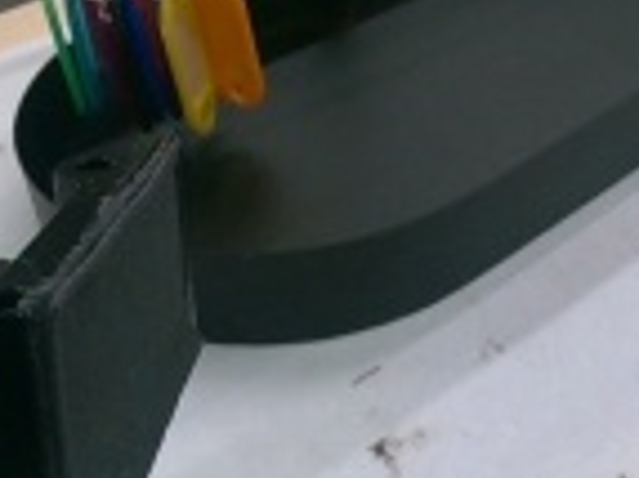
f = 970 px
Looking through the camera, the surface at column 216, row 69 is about 28.6 cm away.
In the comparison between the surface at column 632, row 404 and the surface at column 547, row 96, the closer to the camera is the surface at column 632, row 404.
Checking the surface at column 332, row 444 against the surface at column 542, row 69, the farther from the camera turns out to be the surface at column 542, row 69.
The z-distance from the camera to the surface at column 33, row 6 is 45.6 cm.
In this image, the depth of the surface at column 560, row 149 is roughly 25.5 cm.
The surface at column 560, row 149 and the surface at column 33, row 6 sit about 29.3 cm from each other.
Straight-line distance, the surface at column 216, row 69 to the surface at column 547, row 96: 11.3 cm.
